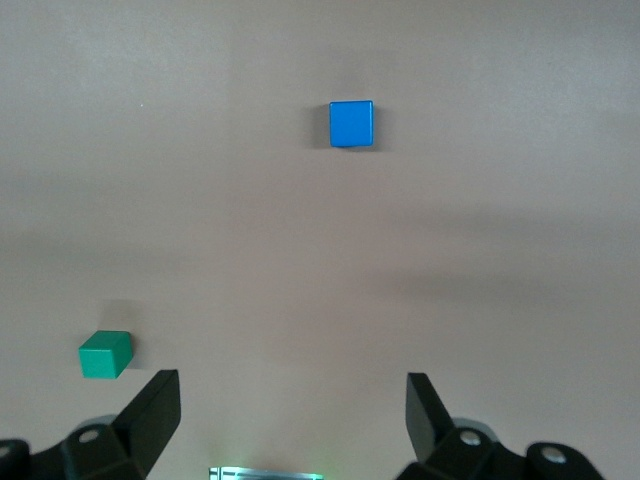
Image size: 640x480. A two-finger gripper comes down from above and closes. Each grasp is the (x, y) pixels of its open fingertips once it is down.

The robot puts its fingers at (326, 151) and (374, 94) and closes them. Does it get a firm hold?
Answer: Yes

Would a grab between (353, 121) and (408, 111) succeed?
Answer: No

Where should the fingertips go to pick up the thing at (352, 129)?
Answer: [[321, 124], [378, 122]]

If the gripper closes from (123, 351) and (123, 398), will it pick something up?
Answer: No

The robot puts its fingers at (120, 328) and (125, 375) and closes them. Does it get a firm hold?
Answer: Yes

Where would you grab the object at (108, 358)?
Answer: [[90, 331], [124, 372]]

